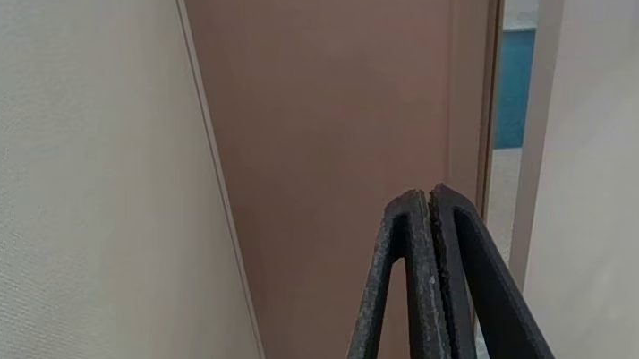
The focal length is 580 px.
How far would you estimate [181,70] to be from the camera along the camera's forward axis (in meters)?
0.497

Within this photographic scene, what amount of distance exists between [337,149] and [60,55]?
0.449m

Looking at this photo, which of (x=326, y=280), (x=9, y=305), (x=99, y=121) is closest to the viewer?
(x=9, y=305)

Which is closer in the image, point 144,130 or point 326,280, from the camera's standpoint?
point 144,130

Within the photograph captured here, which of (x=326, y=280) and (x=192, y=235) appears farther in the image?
(x=326, y=280)

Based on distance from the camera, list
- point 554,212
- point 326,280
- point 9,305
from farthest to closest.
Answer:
1. point 326,280
2. point 554,212
3. point 9,305

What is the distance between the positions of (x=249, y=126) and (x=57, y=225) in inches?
17.30

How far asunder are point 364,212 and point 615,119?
0.320 meters

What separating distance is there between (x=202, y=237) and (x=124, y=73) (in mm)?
180

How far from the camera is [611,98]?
1.814 feet

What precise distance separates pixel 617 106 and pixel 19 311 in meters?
0.539

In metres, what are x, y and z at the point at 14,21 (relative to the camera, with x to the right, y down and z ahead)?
(-0.118, -0.061, 0.246)

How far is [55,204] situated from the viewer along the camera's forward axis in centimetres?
25.9

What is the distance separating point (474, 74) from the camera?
64.4 cm

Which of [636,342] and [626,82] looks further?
[636,342]

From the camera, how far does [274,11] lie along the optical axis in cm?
63.3

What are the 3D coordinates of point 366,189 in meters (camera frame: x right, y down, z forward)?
(0.061, 0.014, 0.736)

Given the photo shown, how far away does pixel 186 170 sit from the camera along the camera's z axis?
473mm

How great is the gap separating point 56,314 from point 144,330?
0.335 ft

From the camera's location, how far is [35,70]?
257 millimetres

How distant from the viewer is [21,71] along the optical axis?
0.806ft

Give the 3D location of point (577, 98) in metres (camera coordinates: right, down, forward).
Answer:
(0.251, -0.078, 0.552)

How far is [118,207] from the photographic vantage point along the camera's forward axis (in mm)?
327
